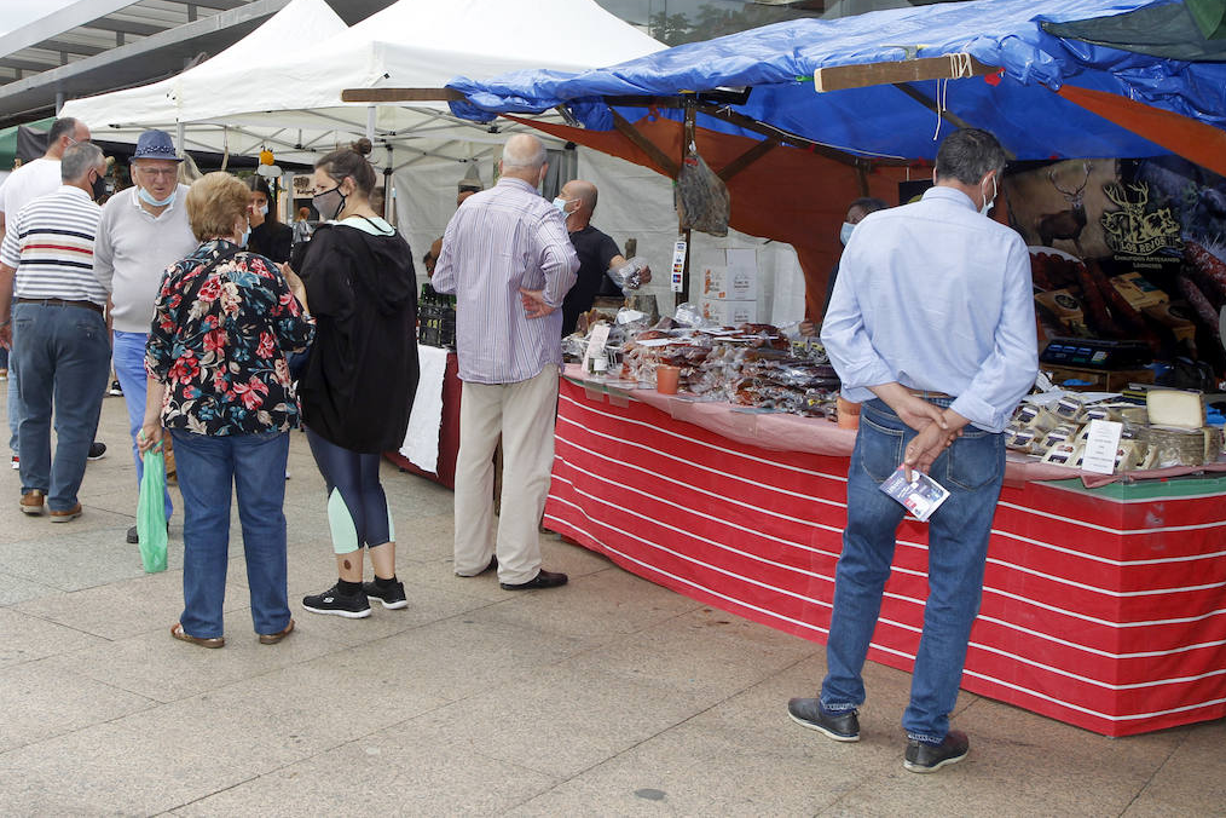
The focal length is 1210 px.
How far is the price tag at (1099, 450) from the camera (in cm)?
371.1
